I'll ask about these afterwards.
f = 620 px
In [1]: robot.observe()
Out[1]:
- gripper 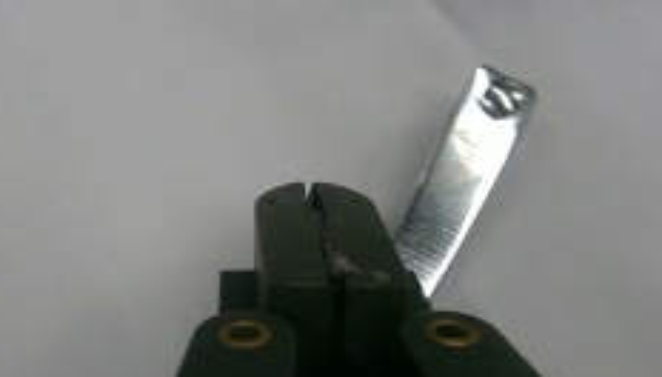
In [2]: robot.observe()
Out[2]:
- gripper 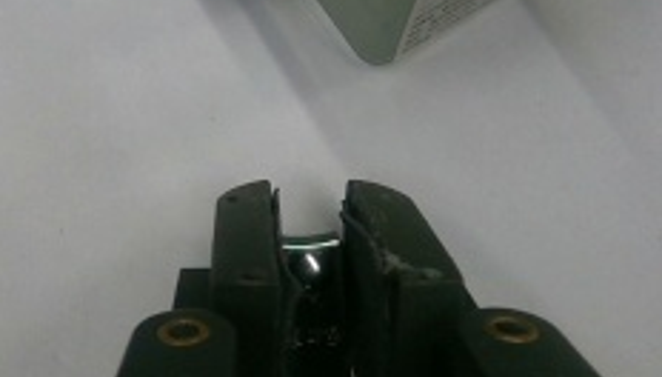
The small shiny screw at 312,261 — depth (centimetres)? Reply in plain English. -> 9.1 centimeters.
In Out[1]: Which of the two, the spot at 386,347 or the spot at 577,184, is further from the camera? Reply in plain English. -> The spot at 577,184 is further.
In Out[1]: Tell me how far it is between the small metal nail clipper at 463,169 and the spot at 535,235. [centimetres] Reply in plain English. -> Around 1.8 centimeters, point to point.
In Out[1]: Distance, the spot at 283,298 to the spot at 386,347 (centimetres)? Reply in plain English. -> Approximately 1.4 centimeters.
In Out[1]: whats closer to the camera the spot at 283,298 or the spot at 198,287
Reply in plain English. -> Should be the spot at 283,298.
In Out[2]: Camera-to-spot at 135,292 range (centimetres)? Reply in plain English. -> Around 10.7 centimeters.
